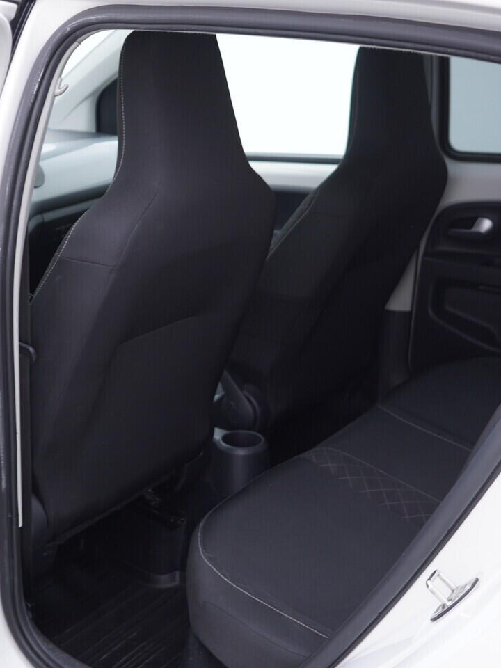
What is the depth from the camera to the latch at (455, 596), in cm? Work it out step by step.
Opposite edges: (430, 621), (478, 577)
True span parallel to the image plane ≈ 6.1 cm
Span in the image = sqrt((478 - 430)^2 + (621 - 577)^2) = 65 px
Focal length ≈ 1000 px
Depth = focal length * true span / span in the image = 1000 * 6.1 / 65 = 93.8 cm
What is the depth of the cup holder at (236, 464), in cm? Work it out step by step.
Opposite edges: (224, 430), (224, 499)
True span parallel to the image plane ≈ 13.3 cm
Span in the image = 499 - 430 = 69 px
Depth = focal length * true span / span in the image = 1000 * 13.3 / 69 = 192.8 cm
